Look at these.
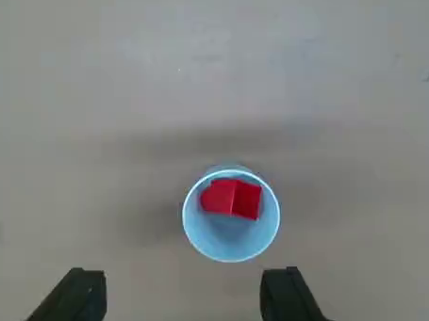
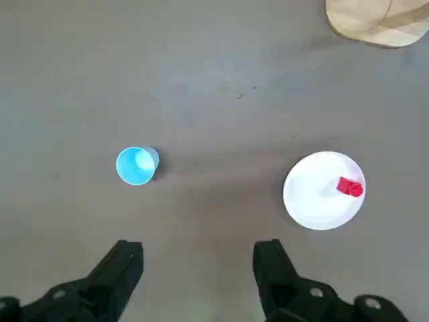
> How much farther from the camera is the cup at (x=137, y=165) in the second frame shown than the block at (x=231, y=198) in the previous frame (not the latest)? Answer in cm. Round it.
26 centimeters
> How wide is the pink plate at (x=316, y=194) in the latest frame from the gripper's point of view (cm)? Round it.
18 centimeters
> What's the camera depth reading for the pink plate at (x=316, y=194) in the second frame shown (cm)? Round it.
58 centimeters
